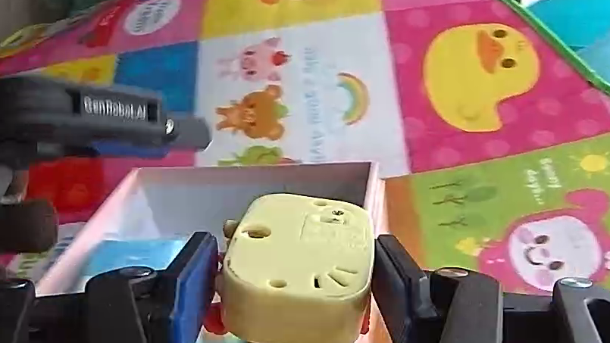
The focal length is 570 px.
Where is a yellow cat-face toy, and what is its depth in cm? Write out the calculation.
Location: (295, 283)
Opposite edges: (223, 261), (369, 283)
Span in the image = sqrt((369 - 223)**2 + (283 - 261)**2) = 148 px
Physical span ~ 3.2 cm
Distance = focal length * physical span / span in the image = 570 * 3.2 / 148 = 12.3 cm
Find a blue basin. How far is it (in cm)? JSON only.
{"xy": [587, 33], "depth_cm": 108.4}
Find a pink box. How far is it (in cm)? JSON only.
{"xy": [254, 175], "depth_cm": 41.6}
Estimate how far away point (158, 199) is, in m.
0.44
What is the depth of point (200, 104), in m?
0.56
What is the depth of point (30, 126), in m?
0.20
